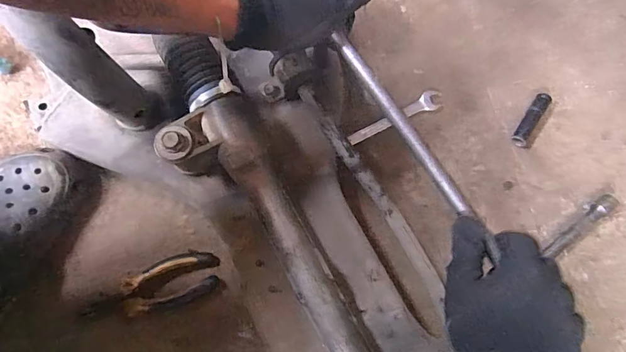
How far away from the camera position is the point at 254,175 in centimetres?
40.5

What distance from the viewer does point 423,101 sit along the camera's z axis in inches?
21.51

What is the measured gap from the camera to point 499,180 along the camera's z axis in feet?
1.719

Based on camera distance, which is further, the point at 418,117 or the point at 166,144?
the point at 418,117

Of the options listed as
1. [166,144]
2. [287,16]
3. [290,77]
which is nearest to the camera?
[287,16]

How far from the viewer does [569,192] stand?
0.517 metres

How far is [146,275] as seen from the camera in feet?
1.560

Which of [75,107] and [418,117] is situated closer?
[75,107]

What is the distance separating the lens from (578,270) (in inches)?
19.61

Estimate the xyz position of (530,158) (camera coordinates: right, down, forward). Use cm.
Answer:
(28.4, -2.3, 52.9)

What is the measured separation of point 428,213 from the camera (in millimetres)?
518

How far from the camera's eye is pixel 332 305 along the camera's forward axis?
15.04 inches

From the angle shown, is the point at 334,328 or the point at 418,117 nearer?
the point at 334,328

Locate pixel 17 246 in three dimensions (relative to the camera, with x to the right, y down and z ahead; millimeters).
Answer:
(-335, 79, 457)

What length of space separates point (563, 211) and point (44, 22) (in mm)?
591

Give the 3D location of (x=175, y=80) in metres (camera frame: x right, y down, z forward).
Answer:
(-0.162, -0.112, 0.474)

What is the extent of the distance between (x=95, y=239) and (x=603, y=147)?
659mm

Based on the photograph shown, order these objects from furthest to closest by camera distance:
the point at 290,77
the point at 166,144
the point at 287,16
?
the point at 290,77 → the point at 166,144 → the point at 287,16

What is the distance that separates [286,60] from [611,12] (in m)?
0.487

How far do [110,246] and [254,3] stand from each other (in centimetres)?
34.1

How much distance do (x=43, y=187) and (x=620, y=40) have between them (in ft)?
2.553

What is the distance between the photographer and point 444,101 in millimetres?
548

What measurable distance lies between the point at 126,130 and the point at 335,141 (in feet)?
0.780
